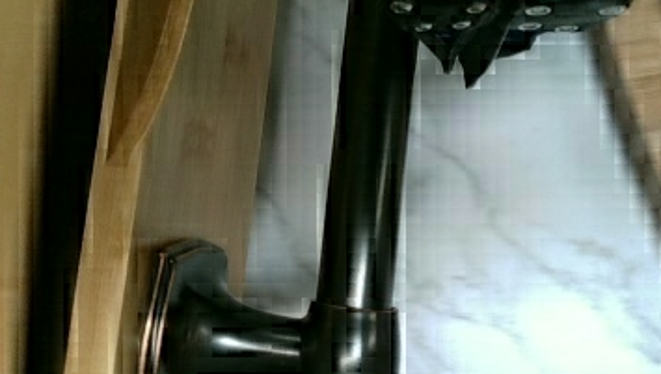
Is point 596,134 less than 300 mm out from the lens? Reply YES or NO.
YES
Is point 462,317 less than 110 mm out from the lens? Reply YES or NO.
NO
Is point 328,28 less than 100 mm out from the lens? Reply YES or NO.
NO
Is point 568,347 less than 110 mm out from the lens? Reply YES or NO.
NO
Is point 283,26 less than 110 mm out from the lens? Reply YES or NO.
NO
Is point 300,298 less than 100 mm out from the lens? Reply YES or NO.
NO
